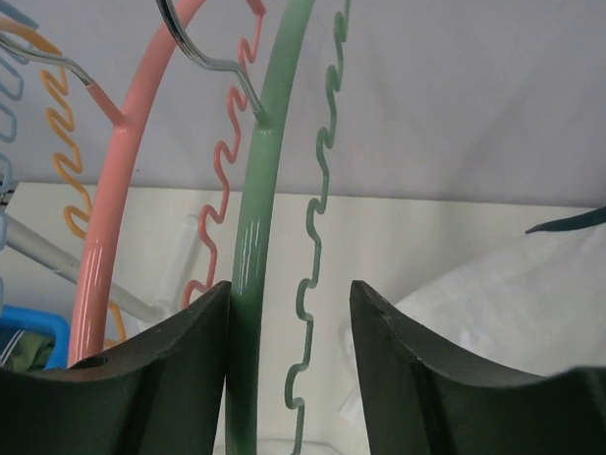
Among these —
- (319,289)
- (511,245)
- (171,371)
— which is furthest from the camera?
(319,289)

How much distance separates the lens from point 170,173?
0.703 meters

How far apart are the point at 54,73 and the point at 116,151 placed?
499mm

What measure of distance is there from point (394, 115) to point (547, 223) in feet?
0.788

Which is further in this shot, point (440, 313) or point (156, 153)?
point (156, 153)

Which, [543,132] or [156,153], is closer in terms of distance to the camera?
[543,132]

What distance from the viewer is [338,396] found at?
0.534 metres

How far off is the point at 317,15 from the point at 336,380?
18.27 inches

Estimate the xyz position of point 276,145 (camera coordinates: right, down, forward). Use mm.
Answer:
(-9, -27, 129)

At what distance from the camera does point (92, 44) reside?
1.548 feet

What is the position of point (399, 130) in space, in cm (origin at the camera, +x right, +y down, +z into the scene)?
(13.5, -13.6, 54.1)

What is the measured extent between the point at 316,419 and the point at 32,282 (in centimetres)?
54.1

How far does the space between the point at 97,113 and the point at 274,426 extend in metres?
0.529

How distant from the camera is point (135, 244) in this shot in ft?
2.241

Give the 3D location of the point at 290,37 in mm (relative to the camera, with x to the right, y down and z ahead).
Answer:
(-5, -68, 139)

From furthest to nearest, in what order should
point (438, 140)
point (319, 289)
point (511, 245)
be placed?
point (319, 289) > point (438, 140) > point (511, 245)

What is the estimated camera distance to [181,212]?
0.704m

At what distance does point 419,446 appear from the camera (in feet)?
0.218

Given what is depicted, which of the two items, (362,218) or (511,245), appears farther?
(362,218)

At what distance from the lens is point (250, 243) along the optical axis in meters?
0.121

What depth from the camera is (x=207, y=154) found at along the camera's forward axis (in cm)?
63.9

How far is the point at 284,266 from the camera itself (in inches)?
25.00

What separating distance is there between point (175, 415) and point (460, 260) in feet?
1.974
